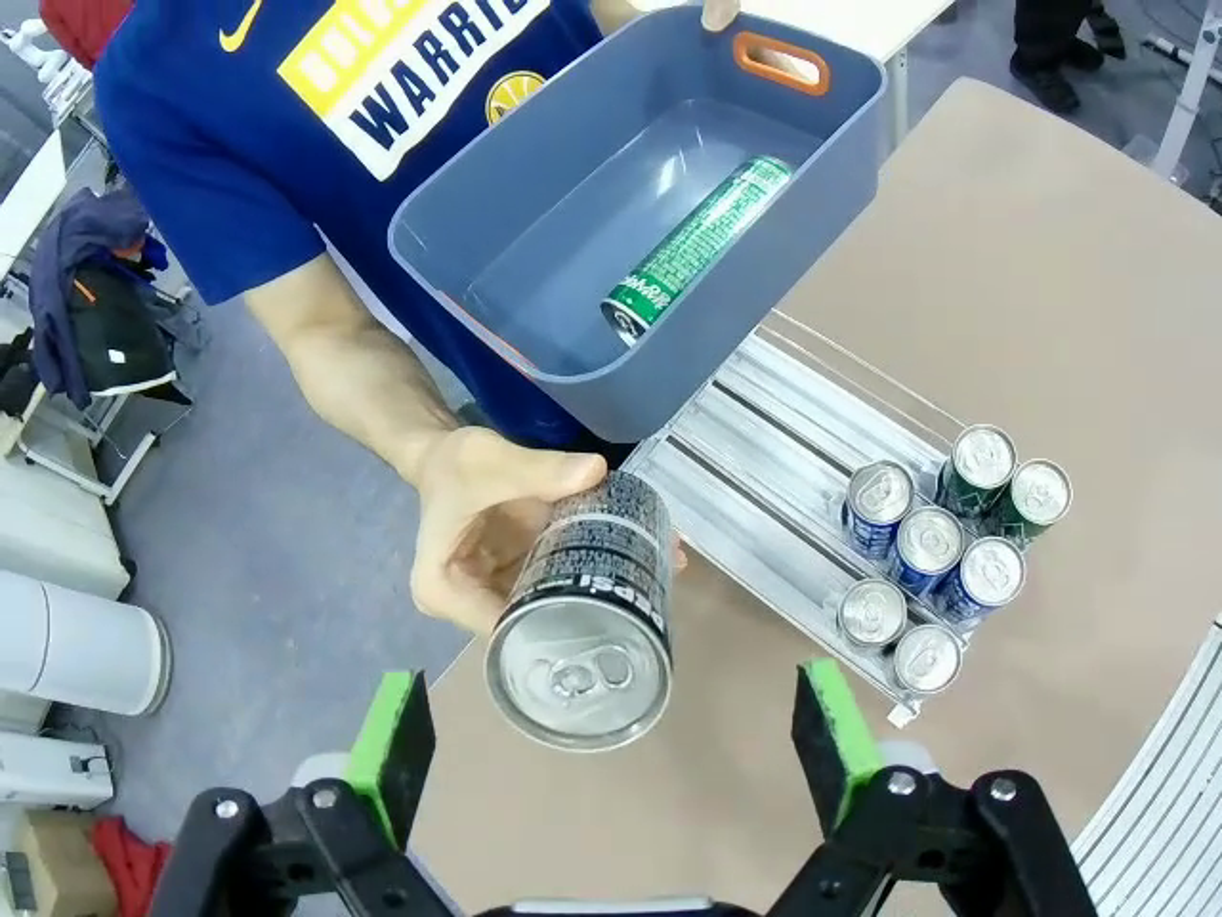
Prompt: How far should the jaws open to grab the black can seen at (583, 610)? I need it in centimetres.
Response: Approximately 4.5 centimetres.

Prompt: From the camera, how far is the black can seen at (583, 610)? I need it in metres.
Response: Approximately 0.182 metres.

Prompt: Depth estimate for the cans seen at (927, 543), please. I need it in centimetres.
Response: Approximately 46.9 centimetres.

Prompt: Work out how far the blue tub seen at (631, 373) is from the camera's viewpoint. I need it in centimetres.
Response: Approximately 32.7 centimetres.

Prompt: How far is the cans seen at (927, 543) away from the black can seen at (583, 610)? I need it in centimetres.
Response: Approximately 37.3 centimetres.

